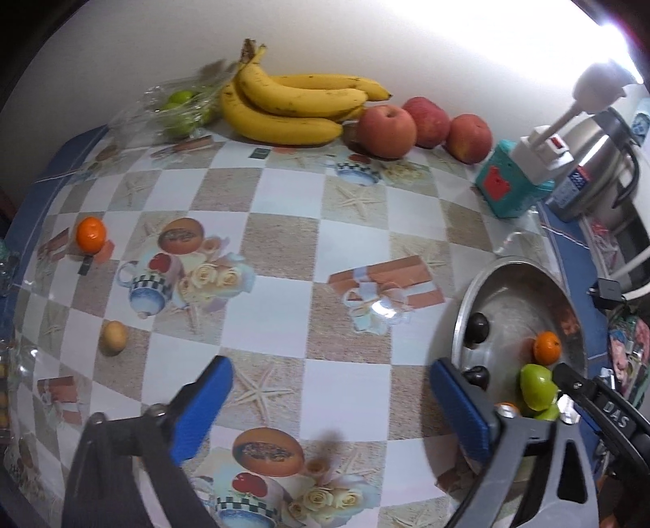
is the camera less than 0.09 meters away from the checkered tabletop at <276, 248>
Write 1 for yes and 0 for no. 0
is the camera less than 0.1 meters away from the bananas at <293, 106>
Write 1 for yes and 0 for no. 0
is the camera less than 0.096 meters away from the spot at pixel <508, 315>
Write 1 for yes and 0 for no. 0
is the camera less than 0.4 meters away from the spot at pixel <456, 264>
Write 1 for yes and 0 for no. 1
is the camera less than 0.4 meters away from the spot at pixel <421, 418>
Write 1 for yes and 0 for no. 1
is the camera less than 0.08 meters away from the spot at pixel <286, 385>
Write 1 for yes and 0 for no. 0
